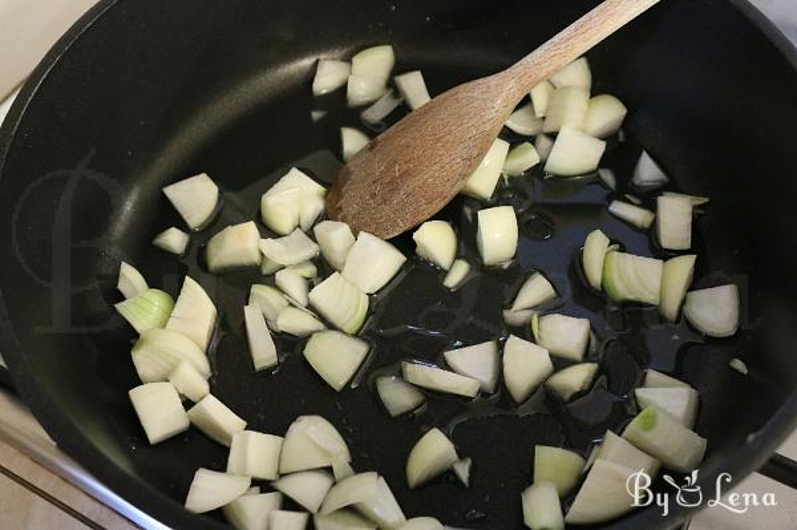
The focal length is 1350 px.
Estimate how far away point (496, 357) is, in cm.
44.4
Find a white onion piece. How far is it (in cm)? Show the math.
Position in the image: (666, 440)
Edges: (631, 420), (702, 460)
Size in the image = sqrt((702 - 631)**2 + (460 - 420)**2) = 81 px
Physical size ~ 2.5 cm
Distance = focal length * physical size / size in the image = 1350 * 2.5 / 81 = 41.7 cm
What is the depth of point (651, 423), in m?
0.42
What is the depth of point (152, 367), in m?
0.44
